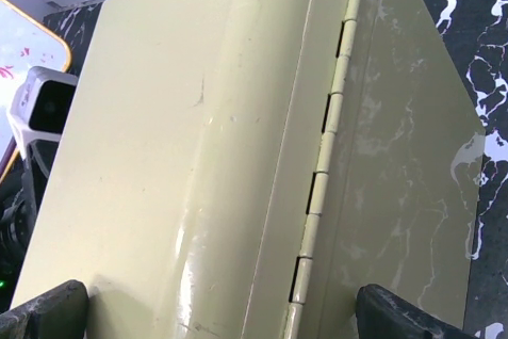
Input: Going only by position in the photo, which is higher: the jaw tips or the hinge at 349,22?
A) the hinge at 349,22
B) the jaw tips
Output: A
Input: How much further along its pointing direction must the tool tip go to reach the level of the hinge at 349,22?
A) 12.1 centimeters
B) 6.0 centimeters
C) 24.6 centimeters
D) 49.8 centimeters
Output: B
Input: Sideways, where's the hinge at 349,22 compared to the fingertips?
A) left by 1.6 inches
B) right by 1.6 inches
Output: B
